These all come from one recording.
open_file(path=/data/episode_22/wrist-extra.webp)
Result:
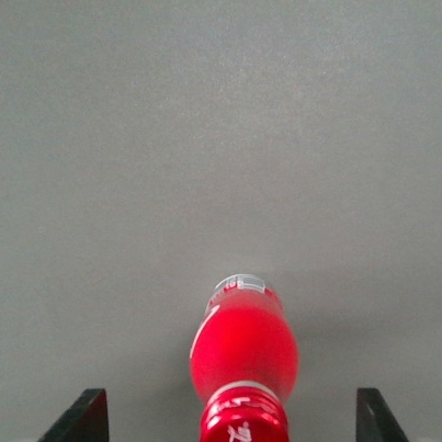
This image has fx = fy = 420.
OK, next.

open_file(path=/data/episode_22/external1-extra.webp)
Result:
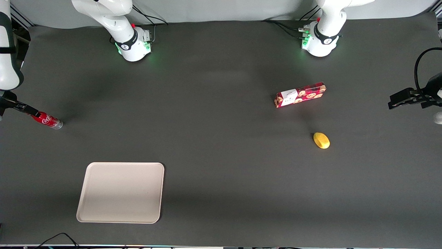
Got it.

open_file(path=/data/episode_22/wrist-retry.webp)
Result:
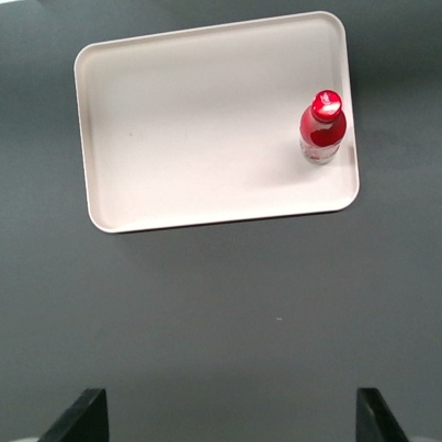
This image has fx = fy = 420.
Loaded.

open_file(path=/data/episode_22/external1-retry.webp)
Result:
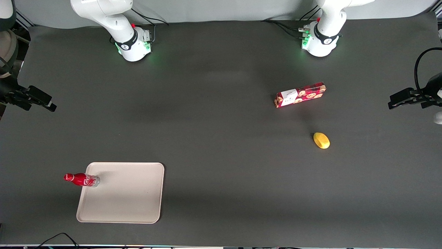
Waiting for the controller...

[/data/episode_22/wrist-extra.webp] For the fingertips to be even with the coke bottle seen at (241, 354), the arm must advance 10 millimeters.
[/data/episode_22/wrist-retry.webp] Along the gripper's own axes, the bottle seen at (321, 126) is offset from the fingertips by 77 millimeters right, 143 millimeters up and 297 millimeters forward.
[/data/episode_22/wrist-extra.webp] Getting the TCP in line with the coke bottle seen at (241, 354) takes 5 millimeters right and 12 millimeters up.
